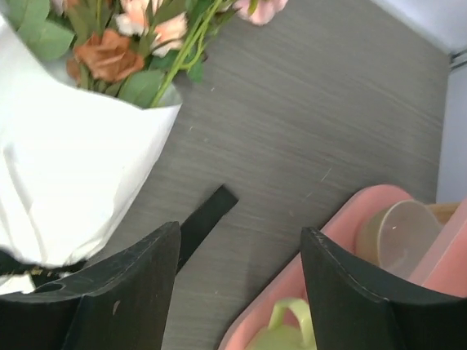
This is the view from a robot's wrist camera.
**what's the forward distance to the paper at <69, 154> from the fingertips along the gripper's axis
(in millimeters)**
105 mm

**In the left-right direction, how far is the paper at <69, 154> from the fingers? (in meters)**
0.137 m left

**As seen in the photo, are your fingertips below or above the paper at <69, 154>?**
below

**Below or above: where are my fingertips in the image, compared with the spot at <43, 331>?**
above

